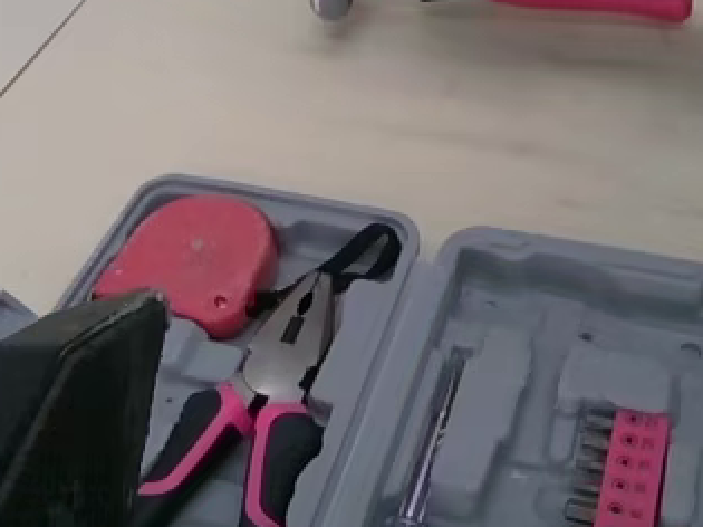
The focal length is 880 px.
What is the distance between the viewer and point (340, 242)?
333 millimetres

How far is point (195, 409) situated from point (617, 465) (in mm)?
131

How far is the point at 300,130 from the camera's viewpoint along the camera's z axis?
0.39 metres

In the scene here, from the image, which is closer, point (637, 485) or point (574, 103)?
point (637, 485)

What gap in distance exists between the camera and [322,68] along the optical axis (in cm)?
41.7

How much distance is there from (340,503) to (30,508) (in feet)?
0.65

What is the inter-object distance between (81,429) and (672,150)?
324 millimetres

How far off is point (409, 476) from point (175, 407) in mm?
83

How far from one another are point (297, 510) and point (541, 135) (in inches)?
7.57

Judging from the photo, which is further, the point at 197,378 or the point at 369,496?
the point at 197,378

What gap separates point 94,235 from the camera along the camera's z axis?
1.192 ft

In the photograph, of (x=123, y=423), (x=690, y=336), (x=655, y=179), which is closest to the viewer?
(x=123, y=423)

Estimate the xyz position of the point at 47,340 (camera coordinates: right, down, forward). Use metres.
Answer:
(-0.027, 0.007, 0.079)

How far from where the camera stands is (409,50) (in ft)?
1.36

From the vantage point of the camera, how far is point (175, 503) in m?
0.27

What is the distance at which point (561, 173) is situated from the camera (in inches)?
13.92

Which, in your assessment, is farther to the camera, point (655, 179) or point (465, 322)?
point (655, 179)

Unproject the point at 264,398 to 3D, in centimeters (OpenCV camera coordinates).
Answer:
(-2.8, 4.4, 29.0)

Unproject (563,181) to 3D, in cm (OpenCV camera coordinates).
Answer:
(8.5, -3.2, 35.1)

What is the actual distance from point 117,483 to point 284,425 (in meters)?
0.20

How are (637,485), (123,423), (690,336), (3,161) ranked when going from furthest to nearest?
1. (3,161)
2. (690,336)
3. (637,485)
4. (123,423)

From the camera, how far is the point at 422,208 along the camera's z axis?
351 mm

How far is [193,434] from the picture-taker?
0.918 feet
